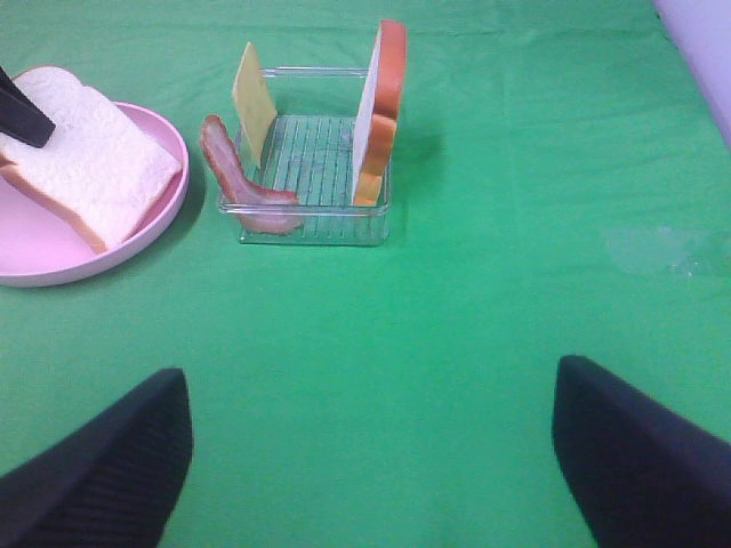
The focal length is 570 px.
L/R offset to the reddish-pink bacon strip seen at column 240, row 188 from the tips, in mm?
left by 91
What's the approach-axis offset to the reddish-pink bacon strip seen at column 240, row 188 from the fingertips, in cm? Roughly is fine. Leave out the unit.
34
